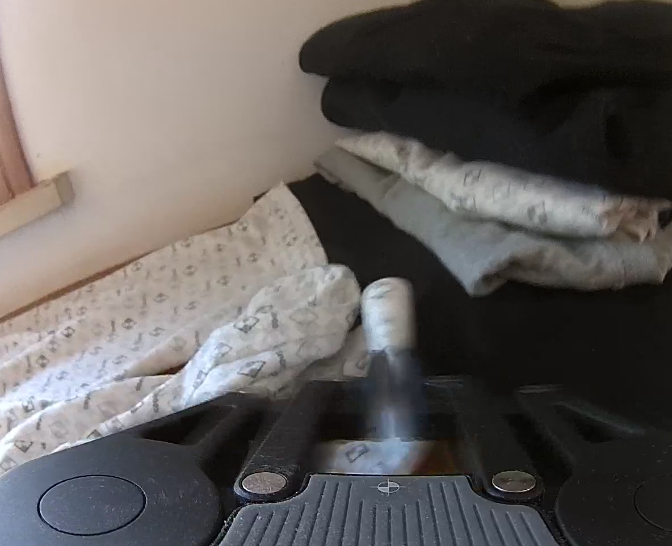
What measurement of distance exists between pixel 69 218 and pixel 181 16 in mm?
235

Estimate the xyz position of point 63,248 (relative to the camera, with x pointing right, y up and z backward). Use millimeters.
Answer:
(-301, 25, -397)

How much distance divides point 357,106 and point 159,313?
22.3cm

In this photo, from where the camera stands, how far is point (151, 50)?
35.4 cm

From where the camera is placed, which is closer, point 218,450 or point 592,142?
point 218,450

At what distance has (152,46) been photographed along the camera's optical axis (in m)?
0.35

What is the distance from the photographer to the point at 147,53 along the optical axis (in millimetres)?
354

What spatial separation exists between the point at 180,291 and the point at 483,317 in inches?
9.76

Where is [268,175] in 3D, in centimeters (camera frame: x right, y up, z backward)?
(-7.3, 10.3, -44.2)

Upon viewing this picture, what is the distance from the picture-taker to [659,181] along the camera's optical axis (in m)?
0.15

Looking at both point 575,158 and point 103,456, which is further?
point 575,158

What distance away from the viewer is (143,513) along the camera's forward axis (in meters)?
0.06

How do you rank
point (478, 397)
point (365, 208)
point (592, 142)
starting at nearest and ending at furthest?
1. point (478, 397)
2. point (592, 142)
3. point (365, 208)

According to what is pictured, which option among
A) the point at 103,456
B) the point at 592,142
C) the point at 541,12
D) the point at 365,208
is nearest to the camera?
the point at 103,456

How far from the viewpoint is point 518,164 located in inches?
7.15

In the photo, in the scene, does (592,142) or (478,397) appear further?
(592,142)

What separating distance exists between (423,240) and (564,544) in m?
0.19

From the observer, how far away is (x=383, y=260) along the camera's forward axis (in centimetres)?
24.4

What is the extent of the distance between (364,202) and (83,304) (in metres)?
0.27

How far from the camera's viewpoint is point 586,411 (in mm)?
76

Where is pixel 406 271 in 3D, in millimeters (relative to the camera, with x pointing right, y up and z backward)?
(37, 1, -223)

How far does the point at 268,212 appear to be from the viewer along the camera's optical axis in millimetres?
364

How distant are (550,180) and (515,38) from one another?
78mm
